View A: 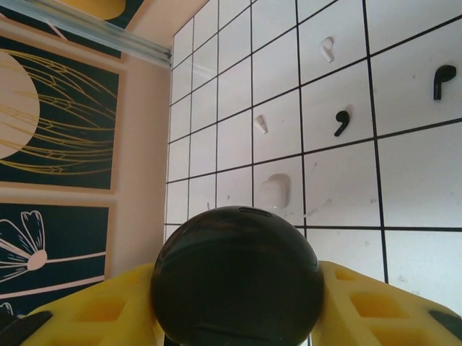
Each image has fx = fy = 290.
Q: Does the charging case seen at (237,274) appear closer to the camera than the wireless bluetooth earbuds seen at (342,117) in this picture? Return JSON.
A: {"value": true}
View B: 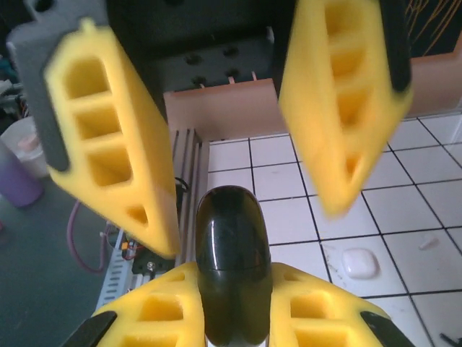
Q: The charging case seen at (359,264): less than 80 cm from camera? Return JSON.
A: {"value": true}
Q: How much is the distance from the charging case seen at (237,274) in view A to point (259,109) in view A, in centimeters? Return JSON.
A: {"value_cm": 42.3}
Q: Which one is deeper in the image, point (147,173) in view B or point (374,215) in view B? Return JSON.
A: {"value": "point (374,215) in view B"}
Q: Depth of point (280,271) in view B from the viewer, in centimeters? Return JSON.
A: {"value_cm": 8.1}
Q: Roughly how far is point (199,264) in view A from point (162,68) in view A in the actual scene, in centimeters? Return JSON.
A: {"value_cm": 85.3}
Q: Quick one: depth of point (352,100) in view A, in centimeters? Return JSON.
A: {"value_cm": 34.7}
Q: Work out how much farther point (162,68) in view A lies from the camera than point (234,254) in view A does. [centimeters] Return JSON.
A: {"value_cm": 75.9}
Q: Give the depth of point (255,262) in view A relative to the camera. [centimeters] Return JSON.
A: {"value_cm": 7.6}
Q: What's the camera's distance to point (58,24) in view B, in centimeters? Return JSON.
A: {"value_cm": 7.1}
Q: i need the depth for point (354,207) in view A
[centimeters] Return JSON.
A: {"value_cm": 33.0}
